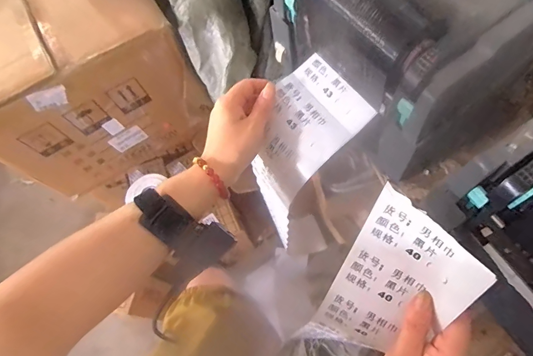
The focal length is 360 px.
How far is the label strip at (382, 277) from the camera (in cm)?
31.5
